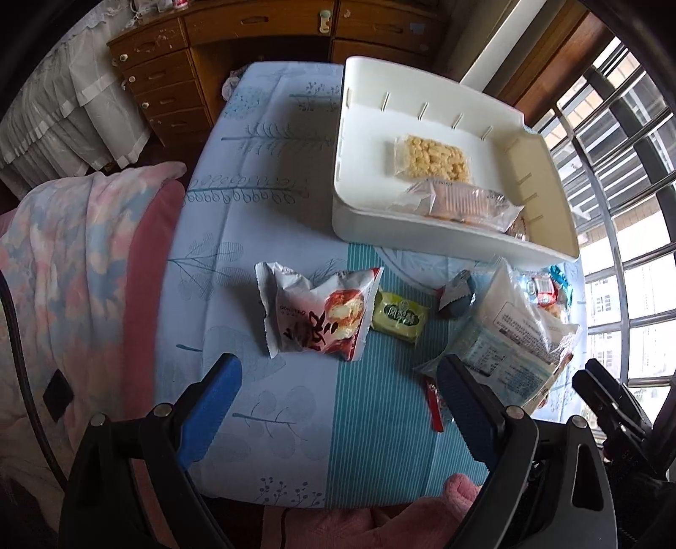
How far apart are the green sachet near x=399, y=317 and the red-and-white packet near x=321, y=314 in real space, point to point, in cm?
Answer: Around 8.8cm.
How far apart are the spot at pixel x=131, y=212 and the spot at pixel x=255, y=303 in real space, point to point, in cm?
Answer: Around 36.2cm.
How far apart are the spot at pixel x=511, y=116 and the spot at pixel x=367, y=91 in real space, point to point, in cm?
Answer: Around 22.9cm.
How far apart are the spot at pixel x=427, y=218 and the spot at pixel x=354, y=267 in real space, point to point, in cm?
Answer: Around 9.9cm.
Is the red-and-white packet near x=321, y=314 at less than 10cm from the camera? True or false?
Answer: false
Is the spot at pixel x=367, y=91 at less than 19cm from the camera? True or false?
Answer: false
